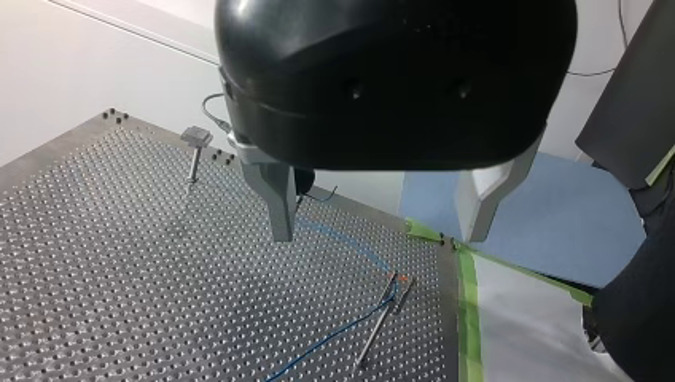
(1) What's the spatial distance between the block-topped post seen at (196, 136) and the blue mat seen at (557, 215)?
Solution: approx. 0.935 meters
(2) Nearer to camera: point (589, 276), or the orange-tipped post seen at (374, 335)?
Solution: the orange-tipped post seen at (374, 335)
(3) Looking at this photo, what's the depth of the white wall seen at (78, 64)?
Solution: approx. 1.511 meters
(4) does the camera sit more than 0.9 meters from point (223, 322)
Write 1 for yes and 0 for no.
Solution: 0
(5) Guess how far the block-topped post seen at (196, 136) is from the lens.
Solution: approx. 0.844 meters
(6) Checking: how far is point (457, 218) from point (422, 244)?
Solution: approx. 0.189 meters
(7) What's the camera's distance to the blue mat seen at (557, 215)?
Solution: approx. 1.272 meters
(8) Camera distance of point (457, 218)?
Solution: approx. 1.175 meters
